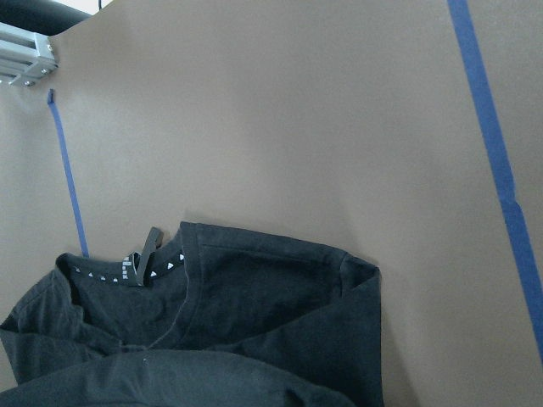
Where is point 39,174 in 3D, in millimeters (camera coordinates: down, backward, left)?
(-33, -461, 274)

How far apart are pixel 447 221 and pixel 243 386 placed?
16.8 centimetres

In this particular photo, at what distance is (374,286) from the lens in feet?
0.87

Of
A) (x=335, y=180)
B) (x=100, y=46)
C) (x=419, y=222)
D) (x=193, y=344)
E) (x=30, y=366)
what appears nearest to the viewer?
(x=419, y=222)

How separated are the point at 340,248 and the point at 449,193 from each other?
82 mm

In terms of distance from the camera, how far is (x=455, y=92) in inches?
9.48

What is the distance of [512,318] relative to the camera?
0.23m

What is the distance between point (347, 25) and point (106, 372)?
0.33 meters

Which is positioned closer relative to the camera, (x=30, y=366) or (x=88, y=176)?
(x=88, y=176)

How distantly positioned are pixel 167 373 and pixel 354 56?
0.864 ft

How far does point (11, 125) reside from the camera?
48.3cm

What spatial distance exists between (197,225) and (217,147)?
2.72 inches

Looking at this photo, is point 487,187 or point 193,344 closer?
point 487,187

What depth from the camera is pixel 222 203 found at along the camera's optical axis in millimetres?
333

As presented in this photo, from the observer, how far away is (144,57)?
0.37 metres

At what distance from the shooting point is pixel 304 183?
29.4 centimetres

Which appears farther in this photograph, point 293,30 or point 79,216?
point 79,216

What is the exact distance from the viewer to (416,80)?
0.25m

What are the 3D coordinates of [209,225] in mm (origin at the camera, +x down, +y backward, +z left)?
(20, -334, 54)

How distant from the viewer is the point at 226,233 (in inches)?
12.67

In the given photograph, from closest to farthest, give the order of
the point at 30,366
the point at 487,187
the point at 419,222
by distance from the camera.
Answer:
the point at 487,187, the point at 419,222, the point at 30,366

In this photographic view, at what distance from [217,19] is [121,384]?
0.31 m

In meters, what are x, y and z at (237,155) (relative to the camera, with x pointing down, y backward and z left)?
(-0.038, -0.323, 0.029)
